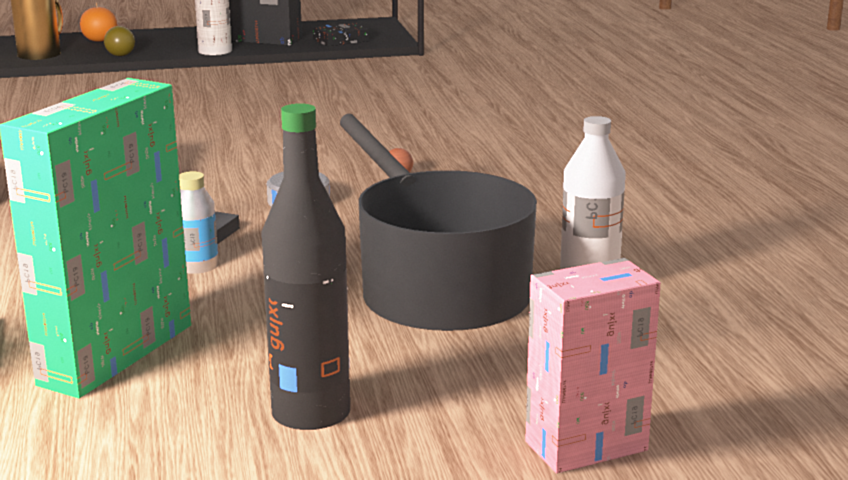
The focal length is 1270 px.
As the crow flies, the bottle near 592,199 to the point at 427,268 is 0.21m.
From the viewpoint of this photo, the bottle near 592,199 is 1.42m away.
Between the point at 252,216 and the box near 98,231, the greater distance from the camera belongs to the point at 252,216.
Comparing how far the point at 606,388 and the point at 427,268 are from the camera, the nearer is the point at 606,388.
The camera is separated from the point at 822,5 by 2.90m.
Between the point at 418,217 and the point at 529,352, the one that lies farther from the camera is the point at 418,217.
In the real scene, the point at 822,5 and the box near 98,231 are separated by 2.14m, point to point.
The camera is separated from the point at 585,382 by 1.09m.
